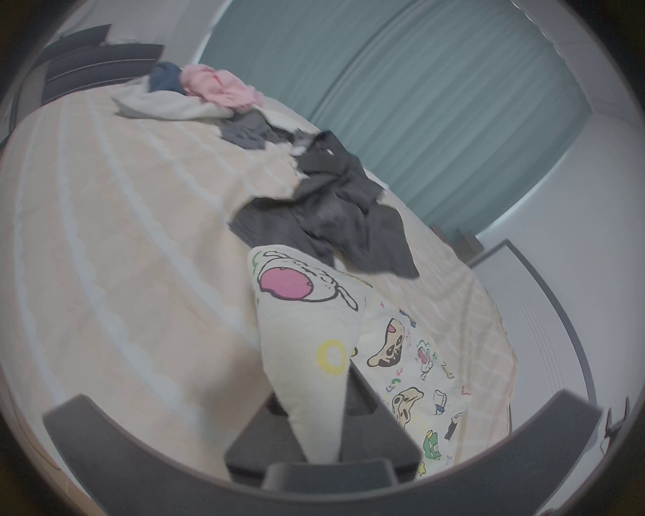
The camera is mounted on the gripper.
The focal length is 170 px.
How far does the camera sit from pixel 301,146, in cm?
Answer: Approximately 38.6 cm.
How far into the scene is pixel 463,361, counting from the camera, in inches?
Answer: 12.9 in.
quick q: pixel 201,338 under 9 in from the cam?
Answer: yes
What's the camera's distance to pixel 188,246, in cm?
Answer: Depth: 14.2 cm.
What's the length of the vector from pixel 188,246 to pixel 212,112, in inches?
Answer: Roughly 14.2 in in a straight line.
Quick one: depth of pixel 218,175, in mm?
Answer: About 218 mm.
